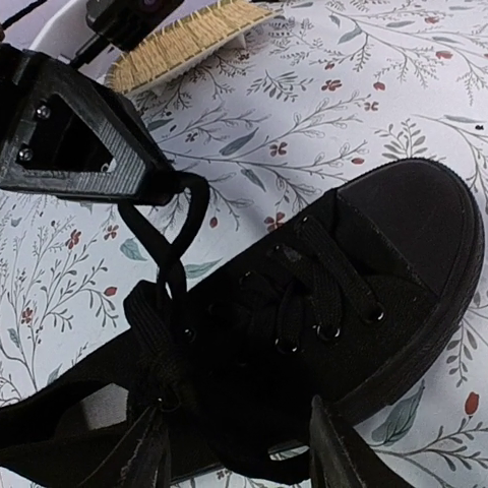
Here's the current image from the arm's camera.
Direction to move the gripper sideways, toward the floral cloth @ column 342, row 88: right.
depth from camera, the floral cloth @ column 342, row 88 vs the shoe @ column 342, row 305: farther
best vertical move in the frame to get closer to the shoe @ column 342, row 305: up
